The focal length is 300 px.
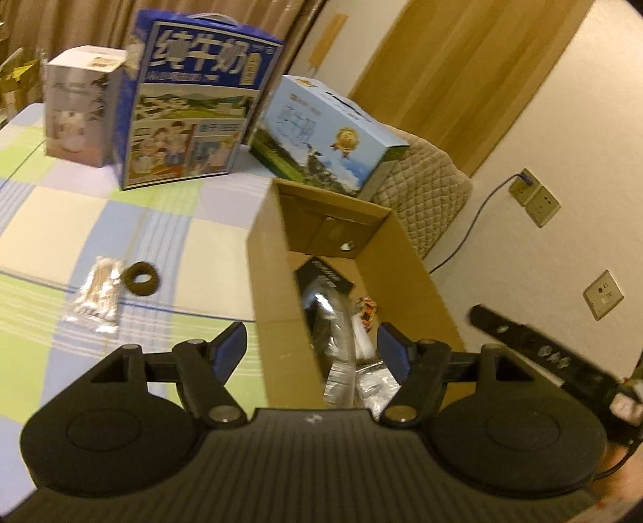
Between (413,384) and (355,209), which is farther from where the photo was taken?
(355,209)

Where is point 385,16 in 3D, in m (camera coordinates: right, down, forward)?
(0.174, -0.572, 0.537)

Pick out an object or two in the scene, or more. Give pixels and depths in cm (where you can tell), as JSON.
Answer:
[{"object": "dark ring", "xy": [141, 278]}, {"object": "foil bag", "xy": [334, 334], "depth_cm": 33.9}, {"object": "white box", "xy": [78, 109], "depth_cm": 32.8}, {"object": "open cardboard box", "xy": [277, 290], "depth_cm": 31.7}, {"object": "cotton swab packet", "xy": [99, 292], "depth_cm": 28.7}]

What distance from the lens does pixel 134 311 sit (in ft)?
1.028

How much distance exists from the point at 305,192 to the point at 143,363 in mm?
365

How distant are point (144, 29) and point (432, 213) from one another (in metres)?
0.869

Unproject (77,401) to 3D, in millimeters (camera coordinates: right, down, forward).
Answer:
(-58, 36, 50)

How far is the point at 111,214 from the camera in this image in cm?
38.1

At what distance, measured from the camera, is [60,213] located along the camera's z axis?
328mm

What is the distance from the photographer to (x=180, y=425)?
52 mm

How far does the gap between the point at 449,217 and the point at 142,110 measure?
888 mm

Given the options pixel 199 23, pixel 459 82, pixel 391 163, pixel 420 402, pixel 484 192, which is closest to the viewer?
pixel 420 402

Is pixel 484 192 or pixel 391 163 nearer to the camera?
pixel 391 163

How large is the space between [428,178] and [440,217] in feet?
0.537

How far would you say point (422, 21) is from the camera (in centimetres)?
49.4

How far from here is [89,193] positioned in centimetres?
37.9

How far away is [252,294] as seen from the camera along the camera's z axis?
1.344 ft

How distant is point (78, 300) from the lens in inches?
10.69
